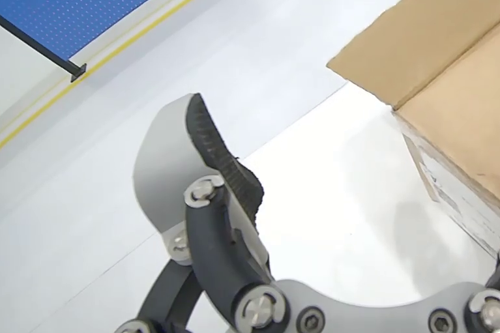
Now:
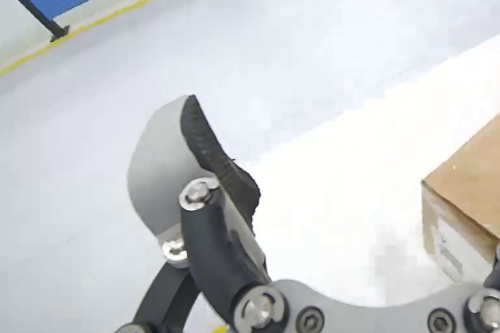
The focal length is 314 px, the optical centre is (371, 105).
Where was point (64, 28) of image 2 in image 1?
[81, 67]
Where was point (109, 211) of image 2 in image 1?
[146, 231]
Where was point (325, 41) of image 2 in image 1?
[326, 32]
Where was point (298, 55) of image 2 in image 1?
[302, 51]
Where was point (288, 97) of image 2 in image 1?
[298, 94]
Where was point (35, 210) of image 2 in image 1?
[80, 241]
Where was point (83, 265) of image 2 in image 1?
[130, 286]
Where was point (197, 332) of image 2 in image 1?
out of view
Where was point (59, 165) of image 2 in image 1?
[96, 195]
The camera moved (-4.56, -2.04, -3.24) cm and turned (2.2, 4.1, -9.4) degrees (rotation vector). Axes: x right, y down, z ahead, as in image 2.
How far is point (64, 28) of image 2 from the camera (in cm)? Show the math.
Same point in image 1: (81, 67)
Lens distortion: too large to triangulate
Depth by eye ≈ 212.1 cm
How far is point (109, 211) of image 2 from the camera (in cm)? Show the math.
Same point in image 1: (146, 231)
Lens distortion: too large to triangulate
Depth by eye ≈ 115.6 cm
